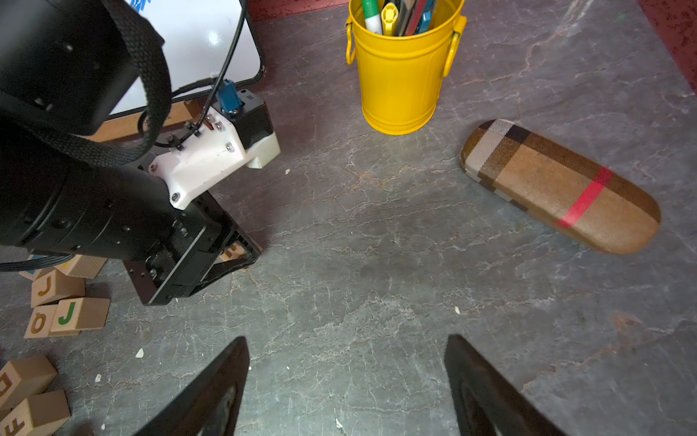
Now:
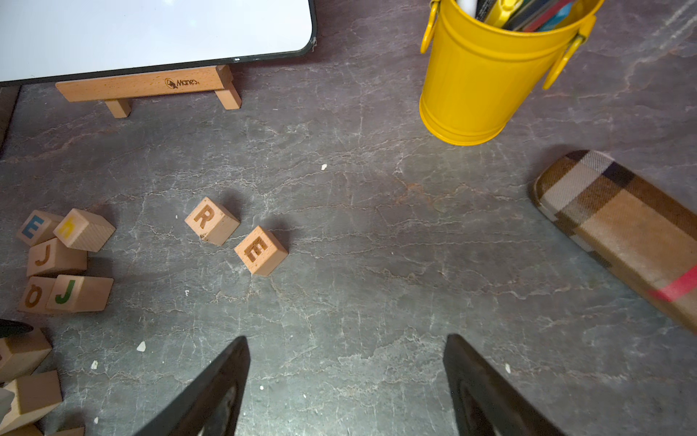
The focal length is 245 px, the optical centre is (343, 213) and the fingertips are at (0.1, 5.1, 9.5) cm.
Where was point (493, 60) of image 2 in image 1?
[395, 60]
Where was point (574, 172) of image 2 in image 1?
[485, 138]
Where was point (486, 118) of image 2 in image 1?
[410, 107]
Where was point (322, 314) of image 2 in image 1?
[297, 295]
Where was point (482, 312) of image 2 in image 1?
[431, 267]
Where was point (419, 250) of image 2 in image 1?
[373, 226]
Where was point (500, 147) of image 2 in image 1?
[432, 131]
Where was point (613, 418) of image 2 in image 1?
[547, 334]
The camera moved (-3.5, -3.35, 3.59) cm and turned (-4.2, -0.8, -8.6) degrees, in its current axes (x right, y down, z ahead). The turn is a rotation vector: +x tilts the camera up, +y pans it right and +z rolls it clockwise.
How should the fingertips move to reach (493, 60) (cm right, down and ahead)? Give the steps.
Match in image 1: (395, 60)
Lens distortion: small
With the camera's turn undone = (395, 60) rotated by (4.2, 0.8, 8.6) degrees = (426, 44)
Parallax in x = 426 − 493 = -67 px
Pixels from centre = 426 − 343 = 83 px
Depth = (focal length × move right − pixels from centre × move ahead) / parallax = (245 × (-3.5) − 83 × 3.59) / (-67) = (-857.5 − 297.97) / (-67) = -1155.47 / (-67) = 17.2 cm
Right of the camera ≈ 10.5 cm
Down from the camera ≈ -10.0 cm
Offset = (right, down, depth) − fingertips = (10.5, -10.0, 17.2) − (0.1, 5.1, 9.5) = (10.4, -15.1, 7.7) cm
Between the fingers? no
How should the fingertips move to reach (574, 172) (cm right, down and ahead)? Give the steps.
Match in image 1: (485, 138)
Lens distortion: small
With the camera's turn undone = (485, 138) rotated by (4.2, 0.8, 8.6) degrees = (504, 141)
Parallax in x = 504 − 574 = -70 px
Pixels from centre = 504 − 343 = 161 px
Depth = (focal length × move right − pixels from centre × move ahead) / parallax = (245 × (-3.5) − 161 × 3.59) / (-70) = (-857.5 − 577.99) / (-70) = -1435.49 / (-70) = 20.5 cm
Right of the camera ≈ 19.4 cm
Down from the camera ≈ -3.2 cm
Offset = (right, down, depth) − fingertips = (19.4, -3.2, 20.5) − (0.1, 5.1, 9.5) = (19.3, -8.3, 11.0) cm
Between the fingers? no
